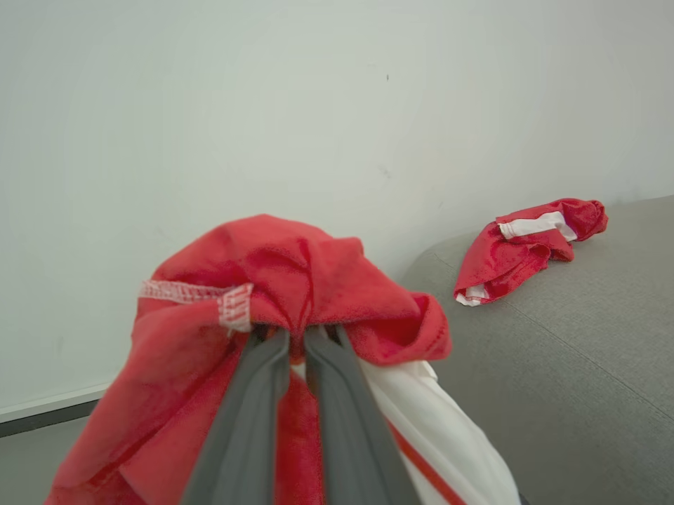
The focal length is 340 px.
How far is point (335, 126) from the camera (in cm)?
59.8
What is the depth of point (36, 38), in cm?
40.7
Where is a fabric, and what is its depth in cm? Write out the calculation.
Pixel: (523, 240)
Endpoints: (457, 280), (601, 203)
Size in pixels = √((601 − 457)² + (280 − 203)²) = 163 px
True size ≈ 24.5 cm
Distance from the camera = focal length × true size / size in pixels = 340 × 24.5 / 163 = 51.1 cm
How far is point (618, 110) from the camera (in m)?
0.830
